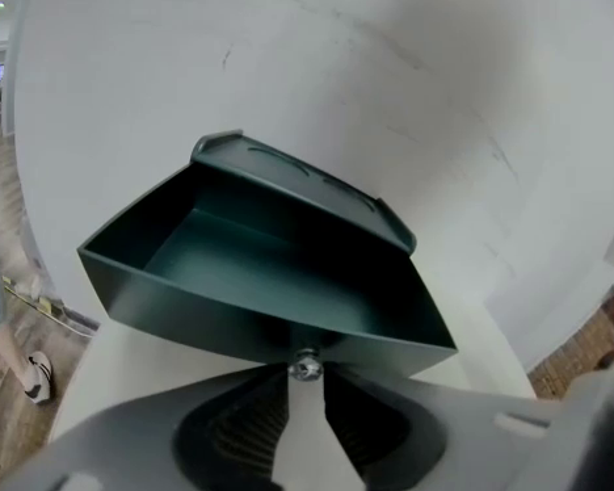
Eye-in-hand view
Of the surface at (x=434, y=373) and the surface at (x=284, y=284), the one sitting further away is the surface at (x=434, y=373).
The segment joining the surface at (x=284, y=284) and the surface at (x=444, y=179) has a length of 330 mm.
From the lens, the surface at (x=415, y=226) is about 356 mm away.
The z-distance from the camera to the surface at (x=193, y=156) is 148 mm.
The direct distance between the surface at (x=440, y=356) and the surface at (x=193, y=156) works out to 254 mm.
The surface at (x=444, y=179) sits 306 mm from the camera.
